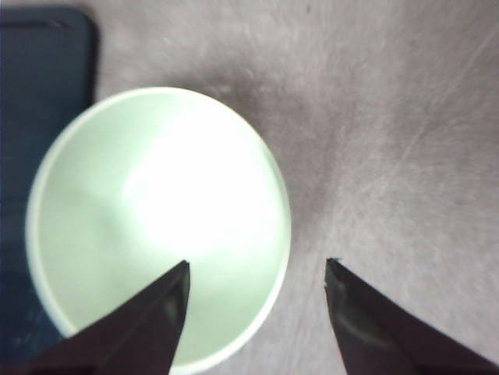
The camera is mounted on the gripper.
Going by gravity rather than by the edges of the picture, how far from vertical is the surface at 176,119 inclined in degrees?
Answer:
24°
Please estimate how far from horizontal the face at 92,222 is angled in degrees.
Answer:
76°
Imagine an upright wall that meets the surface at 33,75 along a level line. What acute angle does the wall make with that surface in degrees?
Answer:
89°
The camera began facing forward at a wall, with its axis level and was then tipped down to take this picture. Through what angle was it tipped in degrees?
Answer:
77°
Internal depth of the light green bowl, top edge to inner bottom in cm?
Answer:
5 cm
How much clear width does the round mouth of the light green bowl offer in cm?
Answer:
13 cm
